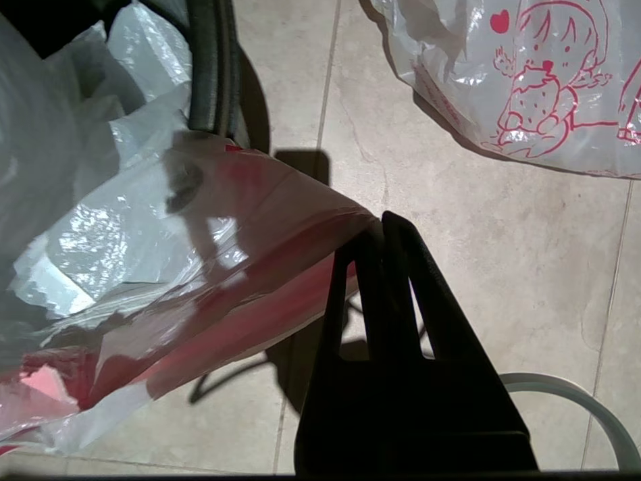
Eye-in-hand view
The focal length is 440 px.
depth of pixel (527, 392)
41.6 centimetres
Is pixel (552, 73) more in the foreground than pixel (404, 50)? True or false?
true
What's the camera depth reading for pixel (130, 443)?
41.2 centimetres
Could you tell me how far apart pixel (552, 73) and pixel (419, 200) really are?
15.1 centimetres
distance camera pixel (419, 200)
40.6 centimetres
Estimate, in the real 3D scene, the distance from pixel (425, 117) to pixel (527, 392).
28.5 centimetres
